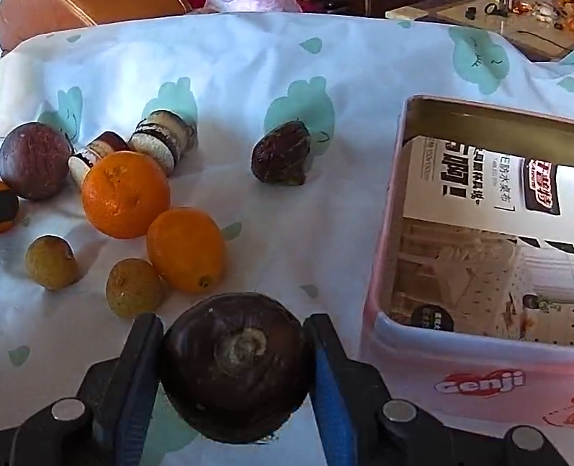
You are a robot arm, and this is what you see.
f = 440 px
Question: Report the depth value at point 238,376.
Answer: about 9.9 centimetres

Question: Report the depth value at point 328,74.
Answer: about 26.3 centimetres

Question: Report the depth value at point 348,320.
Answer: about 18.4 centimetres

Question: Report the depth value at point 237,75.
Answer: about 27.9 centimetres

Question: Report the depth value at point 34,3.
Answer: about 108.6 centimetres

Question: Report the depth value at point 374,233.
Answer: about 22.2 centimetres

